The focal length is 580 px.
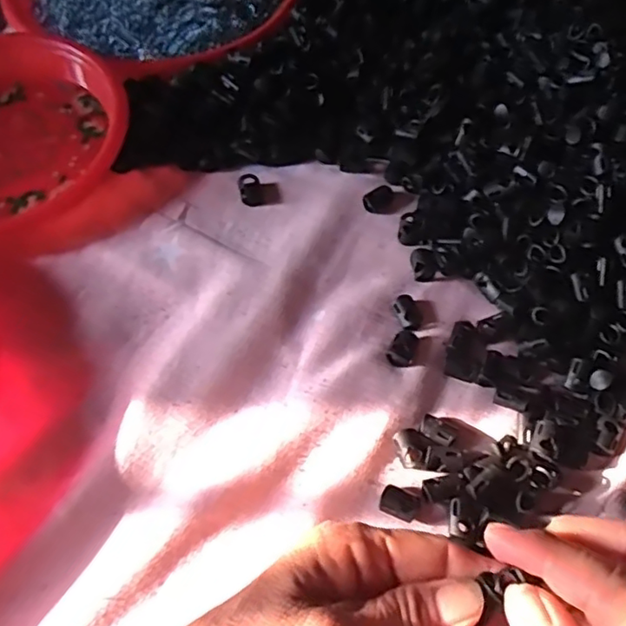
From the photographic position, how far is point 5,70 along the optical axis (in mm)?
427

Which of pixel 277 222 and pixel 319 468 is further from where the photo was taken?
pixel 277 222

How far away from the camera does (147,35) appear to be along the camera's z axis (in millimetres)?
439

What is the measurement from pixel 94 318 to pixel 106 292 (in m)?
0.02

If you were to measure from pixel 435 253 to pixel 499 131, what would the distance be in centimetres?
9.8

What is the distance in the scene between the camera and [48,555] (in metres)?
0.28

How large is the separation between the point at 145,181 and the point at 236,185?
6.0 cm

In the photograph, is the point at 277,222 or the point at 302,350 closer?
the point at 302,350

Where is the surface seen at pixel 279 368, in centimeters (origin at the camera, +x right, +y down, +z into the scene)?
(-1.8, 3.1, 33.1)

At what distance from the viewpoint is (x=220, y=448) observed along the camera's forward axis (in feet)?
1.01

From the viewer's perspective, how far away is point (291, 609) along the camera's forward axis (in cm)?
20.3

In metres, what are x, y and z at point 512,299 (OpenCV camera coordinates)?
(0.118, -0.008, 0.333)

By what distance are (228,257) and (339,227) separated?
0.240 feet

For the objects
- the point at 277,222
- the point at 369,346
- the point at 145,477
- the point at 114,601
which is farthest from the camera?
the point at 277,222

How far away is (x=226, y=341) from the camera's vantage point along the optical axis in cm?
33.3

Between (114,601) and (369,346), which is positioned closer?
(114,601)

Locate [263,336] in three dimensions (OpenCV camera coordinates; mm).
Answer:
(-27, 14, 338)

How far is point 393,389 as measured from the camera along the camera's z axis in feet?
1.04

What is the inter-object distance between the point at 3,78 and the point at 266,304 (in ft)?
0.85

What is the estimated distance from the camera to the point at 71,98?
42.3 centimetres

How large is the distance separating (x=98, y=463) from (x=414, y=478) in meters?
0.16

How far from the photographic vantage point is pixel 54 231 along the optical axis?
0.37 meters

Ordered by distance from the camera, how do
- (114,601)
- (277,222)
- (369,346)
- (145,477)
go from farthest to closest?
1. (277,222)
2. (369,346)
3. (145,477)
4. (114,601)
